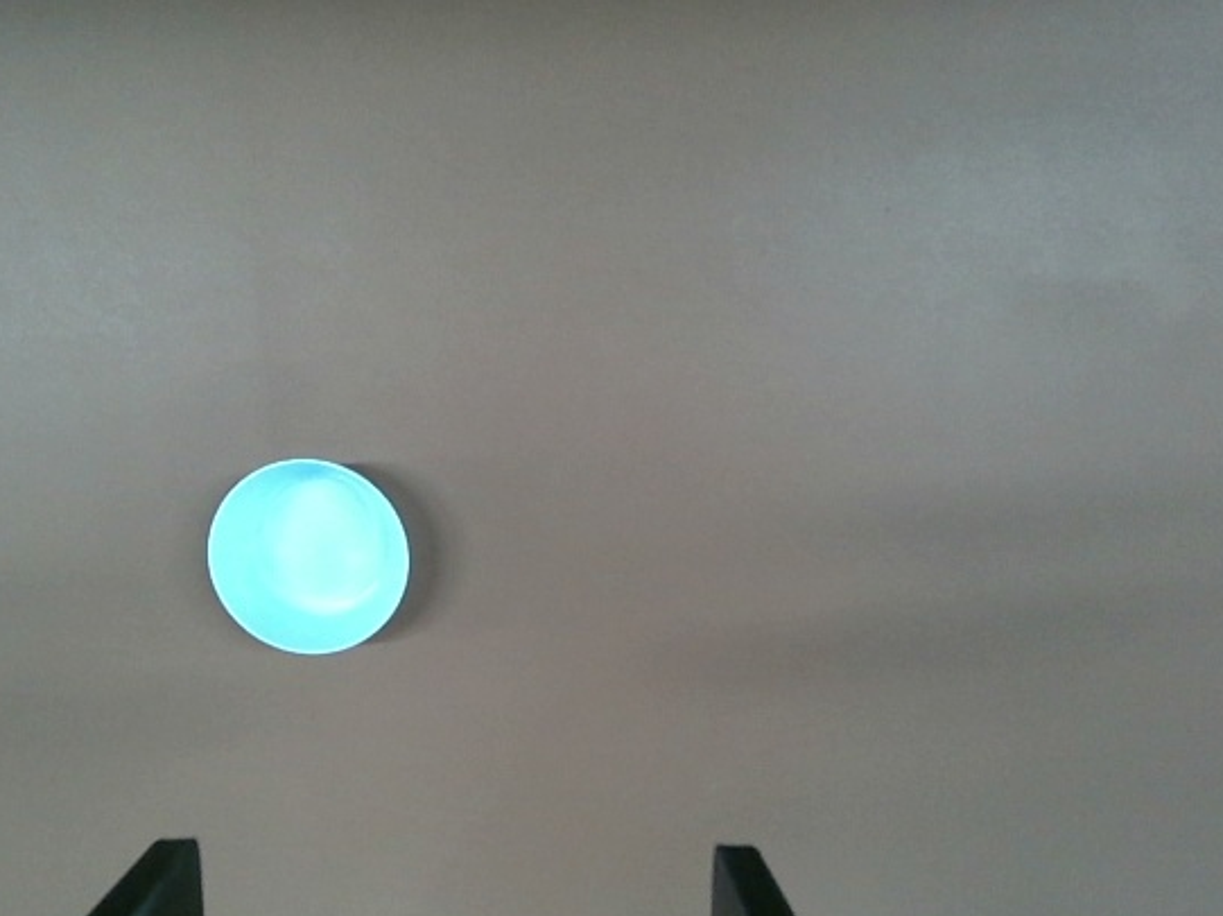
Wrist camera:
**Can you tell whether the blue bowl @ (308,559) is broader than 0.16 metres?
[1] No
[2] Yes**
1

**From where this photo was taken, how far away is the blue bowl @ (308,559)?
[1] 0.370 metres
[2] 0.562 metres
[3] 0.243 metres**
2

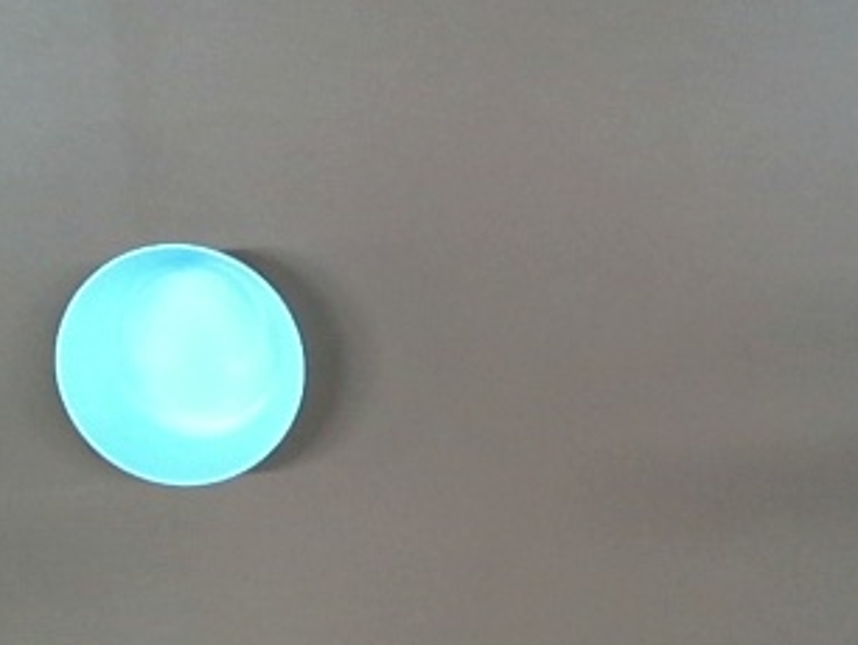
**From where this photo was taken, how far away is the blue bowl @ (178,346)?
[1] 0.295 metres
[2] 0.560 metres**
2

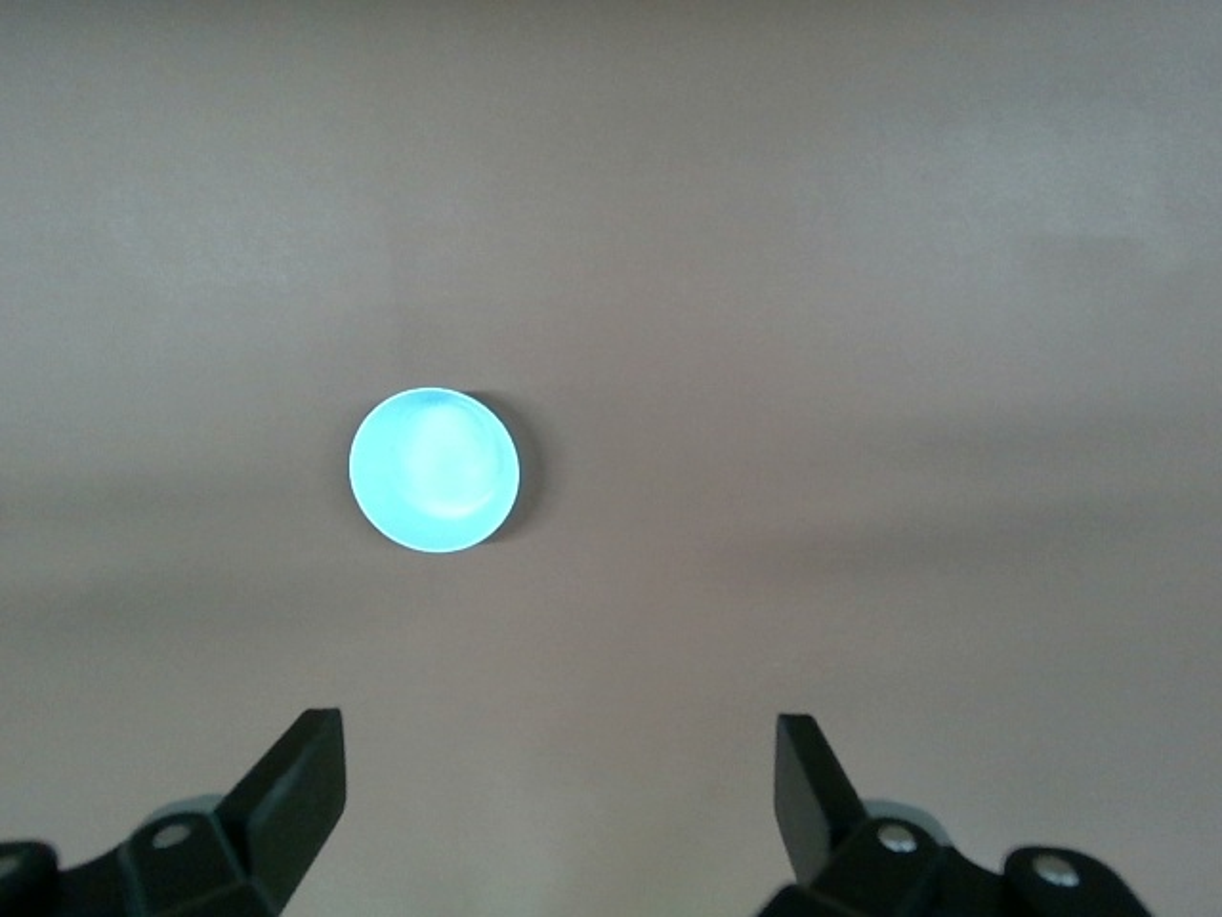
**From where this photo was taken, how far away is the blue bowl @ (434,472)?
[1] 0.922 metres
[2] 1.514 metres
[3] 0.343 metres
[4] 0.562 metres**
4

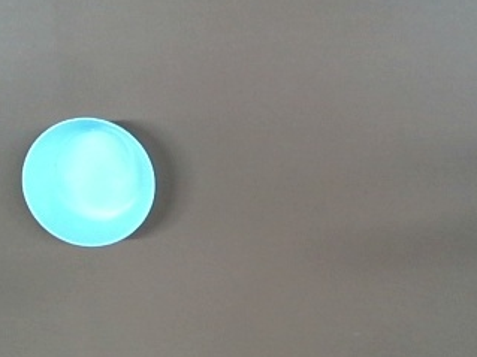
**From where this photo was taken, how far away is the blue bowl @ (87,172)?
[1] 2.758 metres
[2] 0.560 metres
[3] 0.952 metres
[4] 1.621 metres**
2

